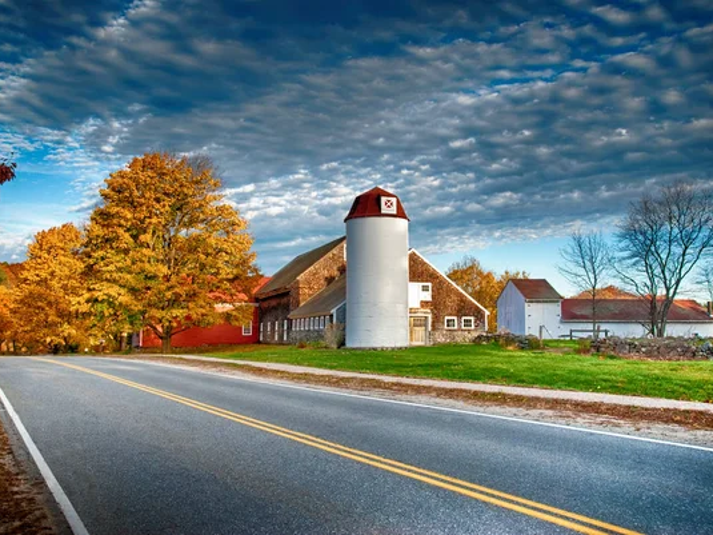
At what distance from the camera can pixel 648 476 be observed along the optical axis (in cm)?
743

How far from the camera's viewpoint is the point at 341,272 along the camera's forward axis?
5447cm

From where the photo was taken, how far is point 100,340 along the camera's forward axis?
4736 cm

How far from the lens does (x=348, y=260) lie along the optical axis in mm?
39782

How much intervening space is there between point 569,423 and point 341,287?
37021 millimetres

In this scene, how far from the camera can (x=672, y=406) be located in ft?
43.8

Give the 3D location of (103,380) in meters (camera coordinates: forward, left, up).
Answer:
(20.15, 7.77, -3.48)

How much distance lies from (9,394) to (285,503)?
13.4 m

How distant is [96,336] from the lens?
45.5 metres

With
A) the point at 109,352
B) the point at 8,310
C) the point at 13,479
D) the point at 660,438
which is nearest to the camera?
the point at 13,479

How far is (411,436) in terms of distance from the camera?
1008cm

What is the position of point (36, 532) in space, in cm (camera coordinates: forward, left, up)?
(594, 289, -240)

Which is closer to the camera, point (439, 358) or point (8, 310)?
point (439, 358)

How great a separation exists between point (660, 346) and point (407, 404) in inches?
789

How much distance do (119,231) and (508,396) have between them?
1300 inches

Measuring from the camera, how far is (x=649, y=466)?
26.2ft

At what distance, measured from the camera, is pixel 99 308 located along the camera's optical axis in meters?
42.7

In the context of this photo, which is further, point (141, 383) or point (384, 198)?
point (384, 198)

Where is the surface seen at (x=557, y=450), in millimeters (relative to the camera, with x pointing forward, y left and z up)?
(9013, -2763, -2508)

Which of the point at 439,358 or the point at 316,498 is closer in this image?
the point at 316,498

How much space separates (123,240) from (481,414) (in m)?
35.0

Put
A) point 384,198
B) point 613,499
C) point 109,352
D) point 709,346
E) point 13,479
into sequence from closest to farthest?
point 613,499 → point 13,479 → point 709,346 → point 384,198 → point 109,352

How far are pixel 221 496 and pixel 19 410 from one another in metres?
9.23
